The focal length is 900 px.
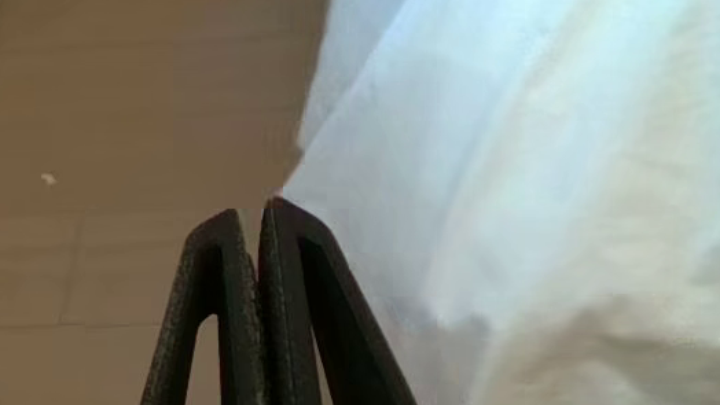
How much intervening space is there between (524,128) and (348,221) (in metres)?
0.161

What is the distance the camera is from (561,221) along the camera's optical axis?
1.391 ft

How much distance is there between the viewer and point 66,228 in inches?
44.14

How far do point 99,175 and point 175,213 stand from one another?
14.0 cm

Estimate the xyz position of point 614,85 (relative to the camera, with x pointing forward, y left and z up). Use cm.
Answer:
(43.9, -11.2, 5.2)

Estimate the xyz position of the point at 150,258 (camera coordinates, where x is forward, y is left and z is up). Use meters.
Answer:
(1.085, 0.260, -0.069)

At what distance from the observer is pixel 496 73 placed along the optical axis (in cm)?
46.2

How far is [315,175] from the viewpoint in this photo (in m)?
0.620

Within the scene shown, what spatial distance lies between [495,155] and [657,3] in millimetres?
97

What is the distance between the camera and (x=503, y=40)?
0.469 metres

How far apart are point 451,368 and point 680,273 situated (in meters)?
0.106

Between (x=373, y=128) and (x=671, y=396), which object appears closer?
(x=671, y=396)

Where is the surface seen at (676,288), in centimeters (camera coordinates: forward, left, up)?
(41.5, -13.2, -3.8)

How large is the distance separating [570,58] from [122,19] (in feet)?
3.877

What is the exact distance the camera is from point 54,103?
1.324 metres

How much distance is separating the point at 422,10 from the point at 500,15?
6.2cm

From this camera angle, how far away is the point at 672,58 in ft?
1.435

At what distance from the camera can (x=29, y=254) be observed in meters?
1.086

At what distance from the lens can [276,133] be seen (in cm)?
126.5
